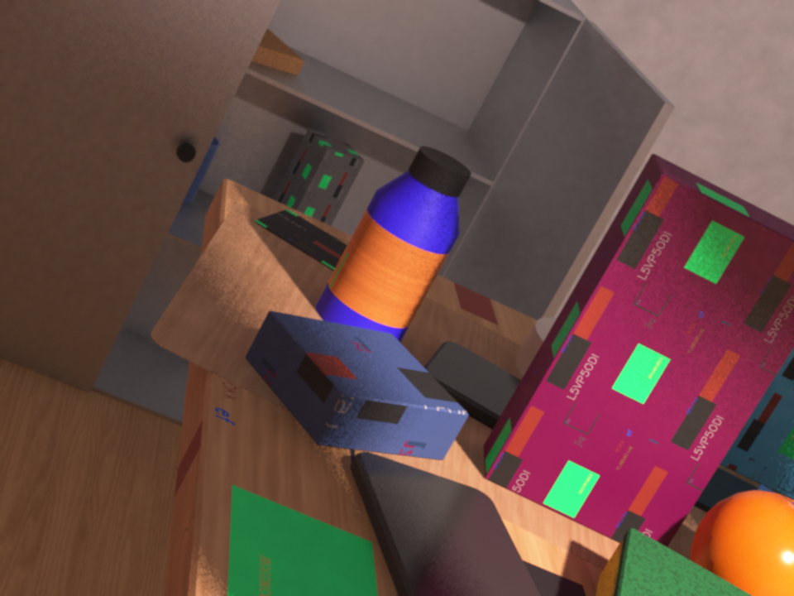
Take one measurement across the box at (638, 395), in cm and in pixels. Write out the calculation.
Real size ≈ 17.1 cm
Opposite edges: (568, 517), (750, 203)
Size in the image = √((750 − 568)² + (517 − 203)²) = 363 px
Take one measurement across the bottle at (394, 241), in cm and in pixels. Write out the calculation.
Real size ≈ 4.8 cm
Opposite edges: (359, 223), (441, 267)
Size in the image = √((441 − 359)² + (267 − 223)²) = 93 px
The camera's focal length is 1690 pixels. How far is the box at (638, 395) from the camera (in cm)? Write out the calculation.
Depth = focal length × real size ÷ size in the image = 1690 × 17.1 ÷ 363 = 79.6 cm
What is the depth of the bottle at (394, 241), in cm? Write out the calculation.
Depth = focal length × real size ÷ size in the image = 1690 × 4.8 ÷ 93 = 87.2 cm
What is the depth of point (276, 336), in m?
0.78
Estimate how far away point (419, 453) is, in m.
0.79
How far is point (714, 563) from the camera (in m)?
0.77
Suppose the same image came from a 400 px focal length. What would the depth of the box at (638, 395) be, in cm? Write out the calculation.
Depth = focal length × real size ÷ size in the image = 400 × 17.1 ÷ 363 = 18.8 cm
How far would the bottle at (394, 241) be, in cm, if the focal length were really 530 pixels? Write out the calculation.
Depth = focal length × real size ÷ size in the image = 530 × 4.8 ÷ 93 = 27.4 cm
